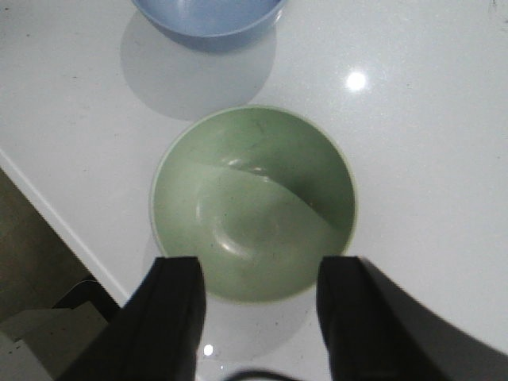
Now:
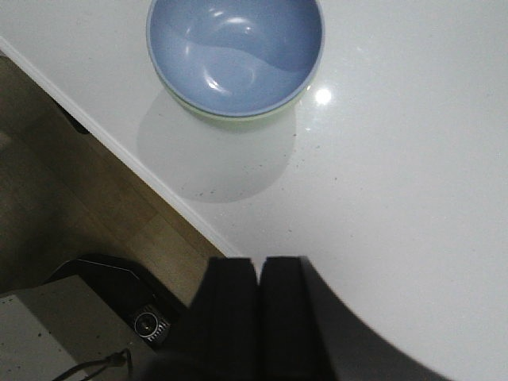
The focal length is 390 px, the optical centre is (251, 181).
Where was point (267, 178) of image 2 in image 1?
[279, 340]
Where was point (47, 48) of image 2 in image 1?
[37, 155]
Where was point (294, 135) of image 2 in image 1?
hidden
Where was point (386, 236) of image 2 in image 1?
out of view
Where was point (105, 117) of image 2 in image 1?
[99, 247]
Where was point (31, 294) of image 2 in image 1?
[38, 337]
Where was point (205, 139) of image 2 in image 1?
hidden
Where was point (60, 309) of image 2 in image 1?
[67, 351]
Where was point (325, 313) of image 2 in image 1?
on the gripper
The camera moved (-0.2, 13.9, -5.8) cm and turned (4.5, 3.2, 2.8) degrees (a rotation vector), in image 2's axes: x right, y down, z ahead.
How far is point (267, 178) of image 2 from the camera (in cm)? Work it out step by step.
Same point in image 1: (279, 340)
Lens distortion: small
With the camera's turn undone = (279, 340) rotated by (-4.5, -3.2, -2.8) degrees = (267, 375)
Parallax in y = 375 - 178 = 197 px
Pixels from centre = 375 - 181 = 194 px
Depth = (focal length * move down - pixels from centre * move ahead) / parallax = (390 * 13.9 - 194 * (-5.8)) / 197 = (5421 - (-1125.2)) / 197 = 6546.2 / 197 = 33.2 cm
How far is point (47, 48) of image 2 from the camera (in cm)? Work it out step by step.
Same point in image 1: (37, 155)
Lens distortion: small
With the camera's turn undone = (37, 155) rotated by (-4.5, -3.2, -2.8) degrees = (8, 197)
Parallax in y = 197 - 48 = 149 px
Pixels from centre = 197 - 181 = 16 px
Depth = (focal length * move down - pixels from centre * move ahead) / parallax = (390 * 13.9 - 16 * (-5.8)) / 149 = (5421 - (-92.8)) / 149 = 5513.8 / 149 = 37.0 cm
